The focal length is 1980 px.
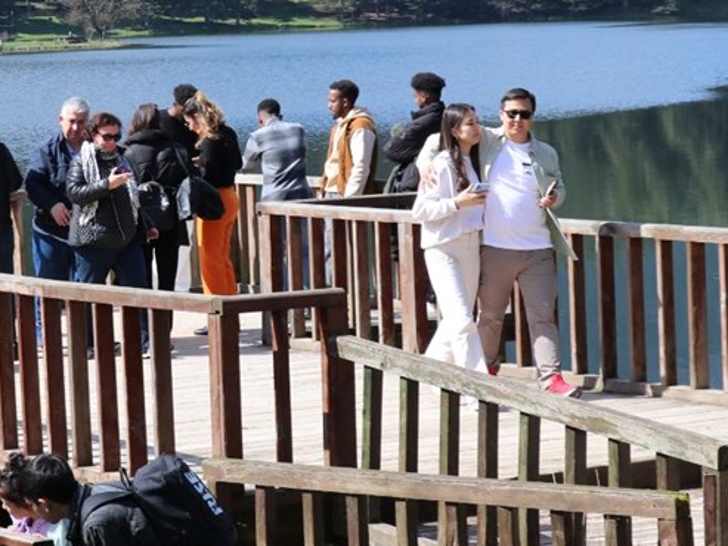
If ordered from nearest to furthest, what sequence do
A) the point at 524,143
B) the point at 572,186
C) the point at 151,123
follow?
the point at 524,143 → the point at 151,123 → the point at 572,186

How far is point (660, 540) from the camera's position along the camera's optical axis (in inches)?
254

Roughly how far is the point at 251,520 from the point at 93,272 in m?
3.61

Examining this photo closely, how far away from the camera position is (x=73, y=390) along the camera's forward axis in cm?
902

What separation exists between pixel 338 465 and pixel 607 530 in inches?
66.5

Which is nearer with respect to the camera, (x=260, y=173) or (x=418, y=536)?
(x=418, y=536)

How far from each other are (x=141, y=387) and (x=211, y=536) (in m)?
1.69

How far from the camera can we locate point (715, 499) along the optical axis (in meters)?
6.49

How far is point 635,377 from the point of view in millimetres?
10946

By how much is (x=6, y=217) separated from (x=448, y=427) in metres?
4.73

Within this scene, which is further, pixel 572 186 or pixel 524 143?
pixel 572 186

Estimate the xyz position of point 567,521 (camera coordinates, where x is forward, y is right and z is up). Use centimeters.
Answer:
(685, 69, -84)

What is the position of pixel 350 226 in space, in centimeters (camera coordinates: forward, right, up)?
(1231, -8, 29)

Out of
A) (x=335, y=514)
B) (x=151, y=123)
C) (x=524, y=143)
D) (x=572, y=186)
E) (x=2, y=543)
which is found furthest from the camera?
(x=572, y=186)

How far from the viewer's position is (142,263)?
11.7m

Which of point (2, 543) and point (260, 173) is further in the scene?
point (260, 173)

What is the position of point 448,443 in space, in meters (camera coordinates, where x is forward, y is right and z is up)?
(7.96, 0.33, -0.68)

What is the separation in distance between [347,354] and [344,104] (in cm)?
554

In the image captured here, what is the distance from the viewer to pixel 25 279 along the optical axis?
8.96 m

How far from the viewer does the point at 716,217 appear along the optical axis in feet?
104

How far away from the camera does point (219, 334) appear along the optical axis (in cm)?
805

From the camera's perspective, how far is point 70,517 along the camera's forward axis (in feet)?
22.6

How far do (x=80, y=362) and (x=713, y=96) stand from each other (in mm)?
50340
